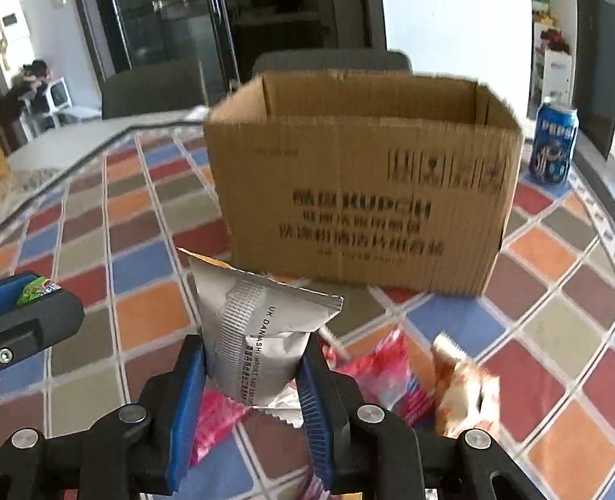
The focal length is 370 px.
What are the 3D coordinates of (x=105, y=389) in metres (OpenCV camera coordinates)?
(-0.158, 0.114, 0.246)

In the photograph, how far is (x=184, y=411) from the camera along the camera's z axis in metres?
0.079

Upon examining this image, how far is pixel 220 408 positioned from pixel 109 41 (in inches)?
83.74

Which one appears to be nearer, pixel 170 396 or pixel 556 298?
pixel 170 396

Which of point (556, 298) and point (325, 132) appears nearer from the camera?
point (325, 132)

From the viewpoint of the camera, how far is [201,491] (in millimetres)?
188

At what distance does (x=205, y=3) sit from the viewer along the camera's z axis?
4.604ft

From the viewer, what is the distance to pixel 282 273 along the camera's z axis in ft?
1.098

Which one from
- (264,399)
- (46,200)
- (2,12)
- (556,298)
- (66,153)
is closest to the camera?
(264,399)

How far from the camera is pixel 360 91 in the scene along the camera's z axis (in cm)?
34.2

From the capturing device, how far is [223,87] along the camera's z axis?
1690mm

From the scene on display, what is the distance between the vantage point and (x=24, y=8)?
1388mm

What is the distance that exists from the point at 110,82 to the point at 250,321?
115.5cm

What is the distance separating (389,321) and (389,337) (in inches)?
2.52

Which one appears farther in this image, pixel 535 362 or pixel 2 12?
pixel 2 12

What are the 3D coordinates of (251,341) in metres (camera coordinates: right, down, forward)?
(-0.015, 0.026, 0.100)

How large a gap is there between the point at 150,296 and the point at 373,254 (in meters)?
0.210

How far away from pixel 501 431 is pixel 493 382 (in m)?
0.047

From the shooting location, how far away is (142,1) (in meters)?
1.438

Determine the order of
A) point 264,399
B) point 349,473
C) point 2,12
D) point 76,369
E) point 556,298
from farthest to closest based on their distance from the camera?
point 2,12, point 556,298, point 76,369, point 264,399, point 349,473

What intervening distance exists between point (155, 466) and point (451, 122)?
372 millimetres

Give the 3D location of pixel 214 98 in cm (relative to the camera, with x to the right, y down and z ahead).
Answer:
(-46.7, -79.4, 175.3)

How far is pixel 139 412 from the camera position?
0.073 m
